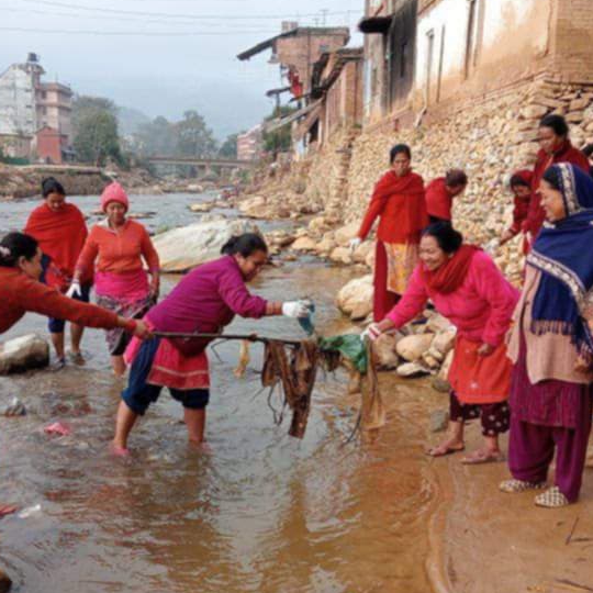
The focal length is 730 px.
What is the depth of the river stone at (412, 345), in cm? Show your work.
Edge pixels: (395, 345), (431, 345)
Physical size: about 36.2 cm
Size in pixels = 431 - 395 = 36 px
Depth = focal length * physical size / size in pixels = 730 * 36.2 / 36 = 734.1 cm
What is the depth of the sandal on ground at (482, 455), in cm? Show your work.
Edge pixels: (462, 460), (501, 453)
Physical size: about 26.1 cm
Size in pixels = sqrt((501 - 462)^2 + (460 - 453)^2) = 40 px
Depth = focal length * physical size / size in pixels = 730 * 26.1 / 40 = 476.3 cm
